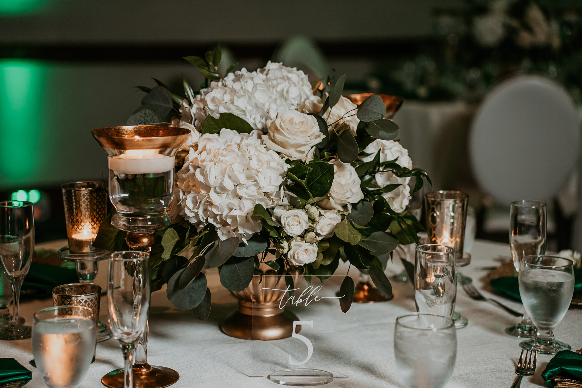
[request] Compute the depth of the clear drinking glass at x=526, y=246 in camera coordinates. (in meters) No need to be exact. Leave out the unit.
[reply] 1.35
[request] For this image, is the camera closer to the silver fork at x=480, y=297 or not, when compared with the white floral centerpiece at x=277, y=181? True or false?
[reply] False
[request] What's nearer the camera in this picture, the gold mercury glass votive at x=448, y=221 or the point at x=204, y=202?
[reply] point at x=204, y=202
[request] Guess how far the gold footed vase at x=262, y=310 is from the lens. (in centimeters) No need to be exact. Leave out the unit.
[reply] 125
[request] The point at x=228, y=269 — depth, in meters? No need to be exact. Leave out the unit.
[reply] 1.19
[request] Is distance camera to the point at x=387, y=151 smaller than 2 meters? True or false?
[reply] True
